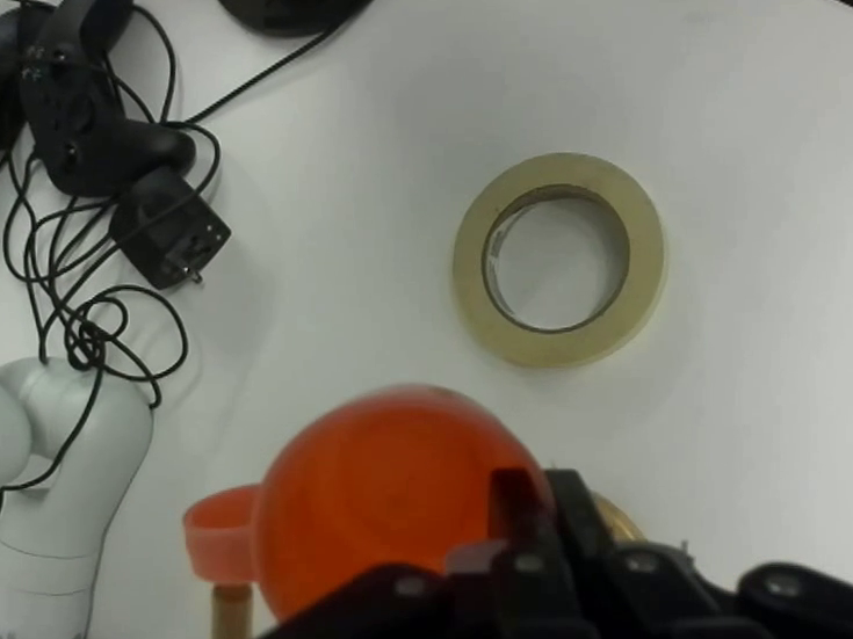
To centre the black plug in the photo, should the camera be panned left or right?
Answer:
Left
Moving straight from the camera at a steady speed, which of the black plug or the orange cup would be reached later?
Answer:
The black plug
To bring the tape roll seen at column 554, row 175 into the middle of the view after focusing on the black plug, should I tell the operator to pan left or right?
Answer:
Right
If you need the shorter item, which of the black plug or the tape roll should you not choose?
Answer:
The tape roll
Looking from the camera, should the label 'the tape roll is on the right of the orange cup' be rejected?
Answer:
No
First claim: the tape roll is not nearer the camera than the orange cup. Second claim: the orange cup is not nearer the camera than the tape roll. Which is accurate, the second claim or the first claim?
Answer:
The first claim
